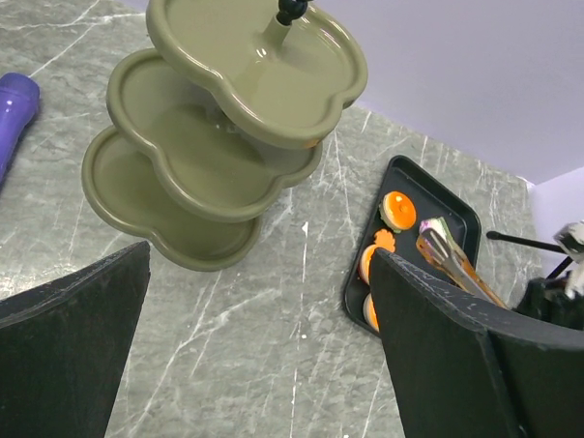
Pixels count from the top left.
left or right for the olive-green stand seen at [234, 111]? left
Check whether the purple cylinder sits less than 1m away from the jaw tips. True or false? true
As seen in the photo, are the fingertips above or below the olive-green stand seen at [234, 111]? below
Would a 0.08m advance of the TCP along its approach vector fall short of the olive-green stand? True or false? true
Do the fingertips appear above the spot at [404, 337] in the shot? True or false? true
